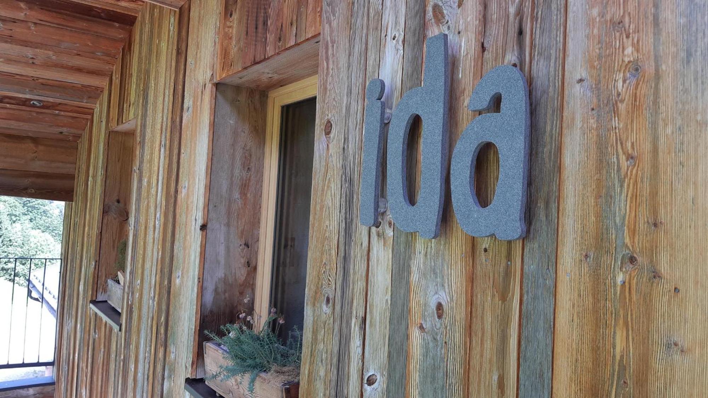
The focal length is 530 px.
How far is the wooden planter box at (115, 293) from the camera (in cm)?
344.7
